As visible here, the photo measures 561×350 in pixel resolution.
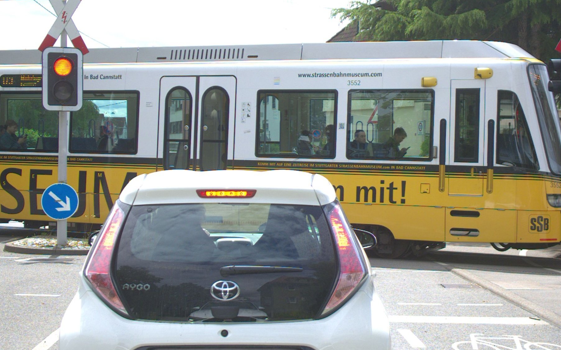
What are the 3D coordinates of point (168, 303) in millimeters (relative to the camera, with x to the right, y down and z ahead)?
(-527, 601, 4991)

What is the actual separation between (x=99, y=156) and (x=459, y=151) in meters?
6.82

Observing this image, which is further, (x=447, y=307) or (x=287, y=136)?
(x=287, y=136)

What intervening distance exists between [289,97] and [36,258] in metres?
6.80

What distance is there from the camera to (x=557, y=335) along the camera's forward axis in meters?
9.86

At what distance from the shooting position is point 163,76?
63.8 feet

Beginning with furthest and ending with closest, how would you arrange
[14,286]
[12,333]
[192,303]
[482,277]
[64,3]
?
[64,3]
[482,277]
[14,286]
[12,333]
[192,303]

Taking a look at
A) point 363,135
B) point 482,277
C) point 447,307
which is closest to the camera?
point 447,307

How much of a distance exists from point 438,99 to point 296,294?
12.9m

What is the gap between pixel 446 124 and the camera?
18958 millimetres

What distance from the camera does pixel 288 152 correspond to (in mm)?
20670

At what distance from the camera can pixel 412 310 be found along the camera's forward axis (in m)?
11.5

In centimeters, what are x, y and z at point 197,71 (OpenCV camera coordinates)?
(-149, -185, 1919)

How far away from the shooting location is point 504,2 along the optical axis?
85.4 ft

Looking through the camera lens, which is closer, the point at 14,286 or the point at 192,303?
the point at 192,303

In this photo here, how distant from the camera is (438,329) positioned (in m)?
10.0

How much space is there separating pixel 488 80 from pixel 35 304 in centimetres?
891

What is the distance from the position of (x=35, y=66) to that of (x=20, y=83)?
1.47 feet

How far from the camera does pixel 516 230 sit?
17139 mm

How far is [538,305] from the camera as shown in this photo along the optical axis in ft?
38.8

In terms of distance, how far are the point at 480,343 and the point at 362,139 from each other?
1143cm

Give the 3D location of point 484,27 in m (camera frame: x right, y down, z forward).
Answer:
(4.95, -3.56, 25.90)

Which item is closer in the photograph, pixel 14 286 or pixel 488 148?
pixel 14 286
